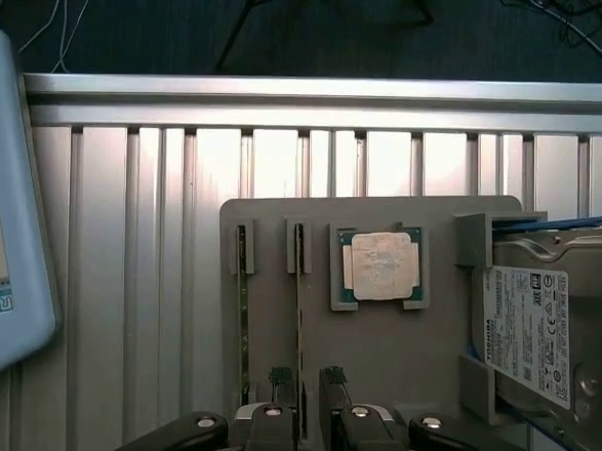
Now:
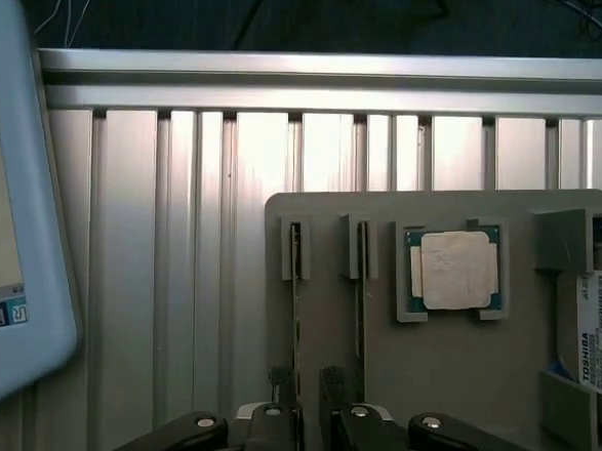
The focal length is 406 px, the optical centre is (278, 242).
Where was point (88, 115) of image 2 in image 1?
[67, 131]
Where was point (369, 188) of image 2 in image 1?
[311, 193]
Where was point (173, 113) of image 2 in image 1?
[141, 129]
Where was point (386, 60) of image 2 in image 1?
[326, 83]
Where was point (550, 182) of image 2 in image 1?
[470, 189]
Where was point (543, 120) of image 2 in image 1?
[464, 134]
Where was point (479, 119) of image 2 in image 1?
[408, 134]
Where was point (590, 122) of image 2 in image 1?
[505, 136]
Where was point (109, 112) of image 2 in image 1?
[85, 128]
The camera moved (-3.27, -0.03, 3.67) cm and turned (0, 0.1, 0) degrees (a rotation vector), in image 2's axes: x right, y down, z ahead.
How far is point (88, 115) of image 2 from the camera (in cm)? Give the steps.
Match in image 1: (67, 131)
Lens distortion: small
With the camera's turn undone = (67, 131) rotated by (0, -0.1, 0) degrees = (66, 131)
Disparity in x = 66 - 88 = -22 px
Pixels from centre = 66 - 278 = -212 px
Depth = (focal length * move right - pixels from centre * move ahead) / disparity = (406 * (-3.27) - (-212) * 3.67) / (-22) = (-1327.62 - (-778.04)) / (-22) = -549.58 / (-22) = 25.0 cm
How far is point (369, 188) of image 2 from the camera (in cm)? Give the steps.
Match in image 1: (311, 193)
Lens distortion: small
With the camera's turn undone = (311, 193) rotated by (0, -0.1, 0) degrees = (310, 193)
Disparity in x = 310 - 369 = -59 px
Pixels from centre = 310 - 278 = 32 px
Depth = (focal length * move right - pixels from centre * move ahead) / disparity = (406 * (-3.27) - 32 * 3.67) / (-59) = (-1327.62 - 117.44) / (-59) = -1445.06 / (-59) = 24.5 cm
